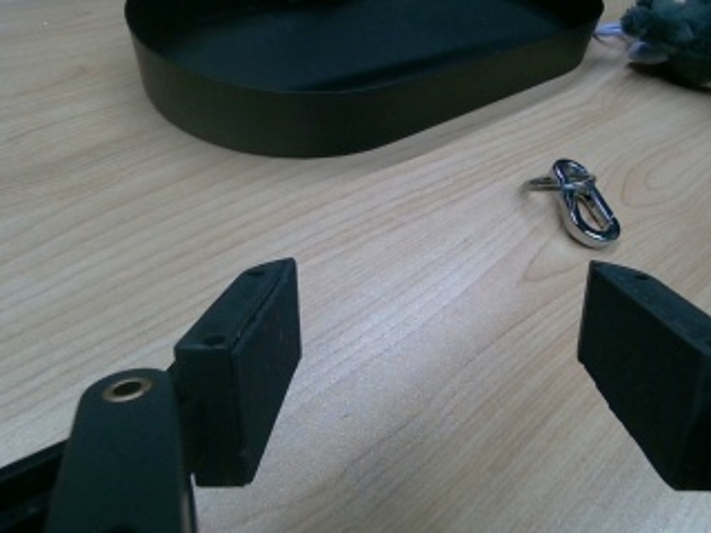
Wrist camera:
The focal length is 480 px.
<question>Would you say the spot at (312, 236) is behind the spot at (132, 112), depth-wise, from the camera's view?</question>
<answer>no</answer>
<question>Distance of the spot at (332, 220) from the lens, in inches? A rough figure will do. Leave out the unit.</question>
<answer>7</answer>
<question>Work out how far the spot at (287, 334) is from the camera's viewpoint. Measure in inches. A rough figure will do. Leave out the unit.</question>
<answer>4</answer>
<question>i need the depth for the spot at (5, 398)
Measure in inches. A rough figure will do. Leave out the unit.</question>
<answer>5</answer>
